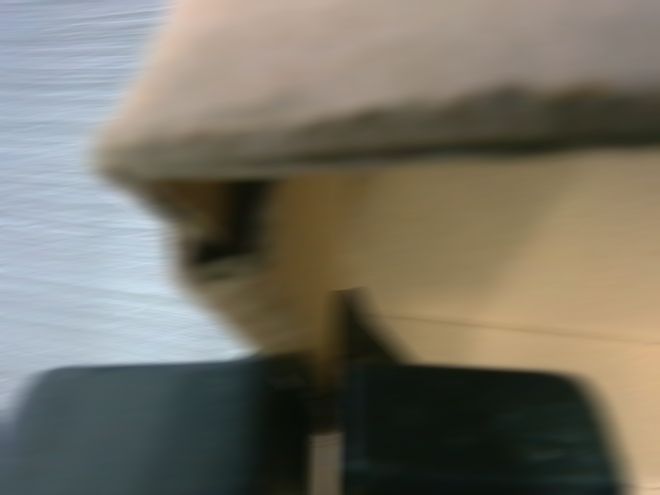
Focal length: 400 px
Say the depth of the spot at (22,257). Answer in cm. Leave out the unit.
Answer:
30.2
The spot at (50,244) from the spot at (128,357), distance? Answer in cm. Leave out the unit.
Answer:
10.9
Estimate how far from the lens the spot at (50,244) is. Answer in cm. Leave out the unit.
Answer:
29.8
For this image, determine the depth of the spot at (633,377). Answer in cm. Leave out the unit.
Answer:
20.3
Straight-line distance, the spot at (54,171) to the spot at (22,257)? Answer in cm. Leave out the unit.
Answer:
6.9
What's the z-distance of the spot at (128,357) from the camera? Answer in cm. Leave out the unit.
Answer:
27.0
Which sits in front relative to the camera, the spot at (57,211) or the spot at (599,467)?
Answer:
spot at (599,467)
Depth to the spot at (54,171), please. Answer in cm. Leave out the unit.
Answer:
30.8
